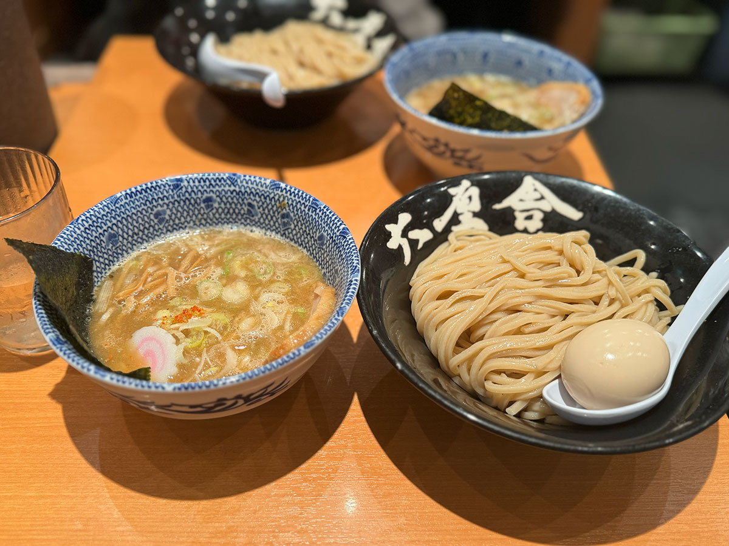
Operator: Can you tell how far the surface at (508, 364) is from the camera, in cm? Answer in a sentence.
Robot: Its depth is about 48.1 cm.
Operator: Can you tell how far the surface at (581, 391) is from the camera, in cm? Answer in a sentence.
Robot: Its depth is about 45.5 cm.
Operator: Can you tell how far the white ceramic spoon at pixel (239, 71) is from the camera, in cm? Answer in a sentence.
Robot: Its depth is about 72.5 cm.
